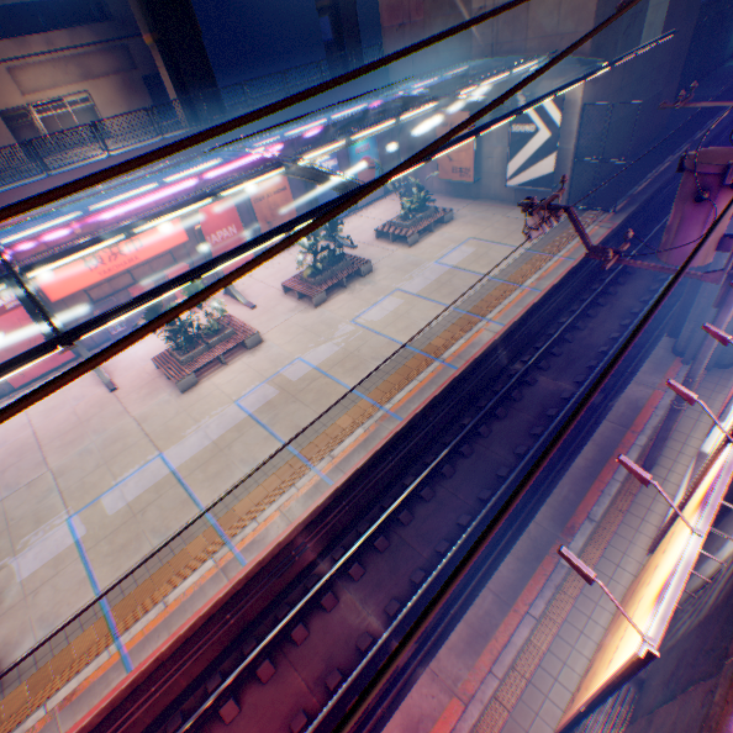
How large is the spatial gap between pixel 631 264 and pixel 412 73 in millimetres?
22709

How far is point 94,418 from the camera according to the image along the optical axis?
15271 mm

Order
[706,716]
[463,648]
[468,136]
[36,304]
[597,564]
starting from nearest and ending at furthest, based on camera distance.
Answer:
[706,716] → [36,304] → [463,648] → [597,564] → [468,136]

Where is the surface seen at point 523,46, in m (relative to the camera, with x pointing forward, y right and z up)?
(19.46, 7.53, 15.31)

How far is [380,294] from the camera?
18.7m

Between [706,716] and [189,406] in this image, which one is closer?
[706,716]

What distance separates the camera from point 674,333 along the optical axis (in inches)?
522

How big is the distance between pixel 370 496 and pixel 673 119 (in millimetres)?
37689

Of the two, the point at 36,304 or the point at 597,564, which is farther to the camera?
the point at 597,564

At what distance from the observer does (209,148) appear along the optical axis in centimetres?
1951

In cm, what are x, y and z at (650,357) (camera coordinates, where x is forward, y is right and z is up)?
(1291, 922, 28)

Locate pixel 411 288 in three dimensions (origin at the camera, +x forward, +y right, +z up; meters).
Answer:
(18.65, 2.10, 3.64)

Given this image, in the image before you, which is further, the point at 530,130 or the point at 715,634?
the point at 530,130

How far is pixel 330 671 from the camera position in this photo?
29.1ft

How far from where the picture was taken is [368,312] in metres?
17.7

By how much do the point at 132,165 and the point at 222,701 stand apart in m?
11.1

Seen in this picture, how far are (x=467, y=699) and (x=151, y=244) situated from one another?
20739mm

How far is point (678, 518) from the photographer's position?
196 inches

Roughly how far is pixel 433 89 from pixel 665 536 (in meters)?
26.1

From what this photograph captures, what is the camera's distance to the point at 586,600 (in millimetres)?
8077

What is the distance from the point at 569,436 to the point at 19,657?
1575 cm

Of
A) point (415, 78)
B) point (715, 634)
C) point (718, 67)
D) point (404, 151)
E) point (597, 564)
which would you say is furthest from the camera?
point (718, 67)

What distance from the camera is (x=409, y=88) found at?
1812 cm
